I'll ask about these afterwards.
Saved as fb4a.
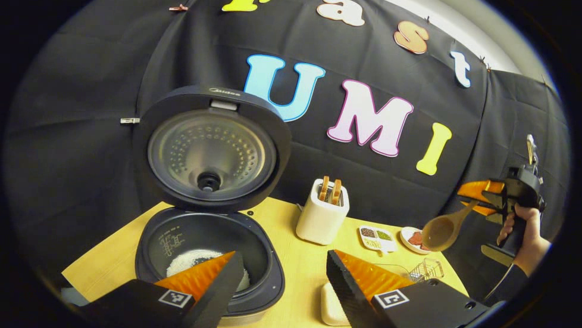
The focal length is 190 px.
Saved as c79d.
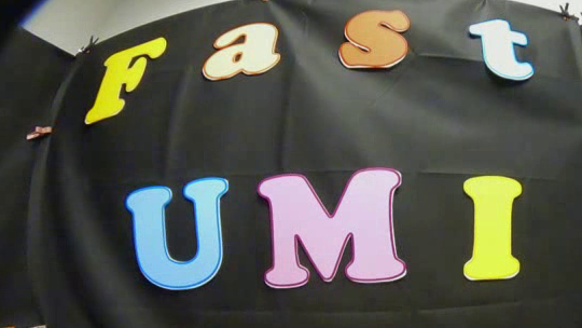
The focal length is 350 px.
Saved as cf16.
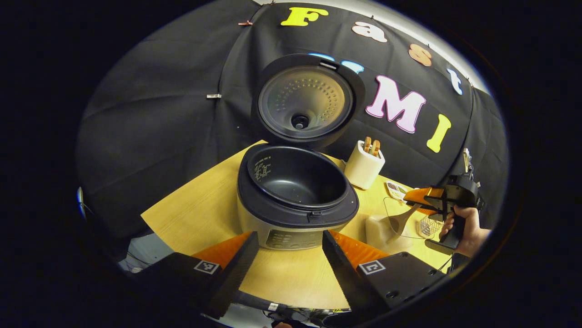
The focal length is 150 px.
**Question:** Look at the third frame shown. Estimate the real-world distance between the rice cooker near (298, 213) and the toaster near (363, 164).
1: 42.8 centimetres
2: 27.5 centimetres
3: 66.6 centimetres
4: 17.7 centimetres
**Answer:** 1

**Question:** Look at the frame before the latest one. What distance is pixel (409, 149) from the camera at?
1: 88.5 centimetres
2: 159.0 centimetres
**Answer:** 1

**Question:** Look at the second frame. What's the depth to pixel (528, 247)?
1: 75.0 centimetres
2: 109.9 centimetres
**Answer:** 1

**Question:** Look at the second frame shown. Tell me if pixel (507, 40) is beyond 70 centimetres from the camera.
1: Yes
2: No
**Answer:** 1

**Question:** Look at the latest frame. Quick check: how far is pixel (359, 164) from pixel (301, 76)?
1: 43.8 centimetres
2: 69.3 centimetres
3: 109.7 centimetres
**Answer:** 1

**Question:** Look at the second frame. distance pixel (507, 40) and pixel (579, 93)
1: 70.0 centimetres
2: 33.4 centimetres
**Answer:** 2

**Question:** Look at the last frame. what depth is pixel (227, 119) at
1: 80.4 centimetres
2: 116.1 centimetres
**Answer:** 1

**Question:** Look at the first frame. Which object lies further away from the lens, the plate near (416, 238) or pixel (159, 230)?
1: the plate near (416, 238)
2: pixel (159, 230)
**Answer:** 1

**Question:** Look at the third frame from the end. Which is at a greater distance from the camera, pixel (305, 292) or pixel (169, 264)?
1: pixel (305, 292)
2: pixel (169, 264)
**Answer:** 1

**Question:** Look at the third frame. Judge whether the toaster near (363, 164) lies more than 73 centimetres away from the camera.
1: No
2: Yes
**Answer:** 1

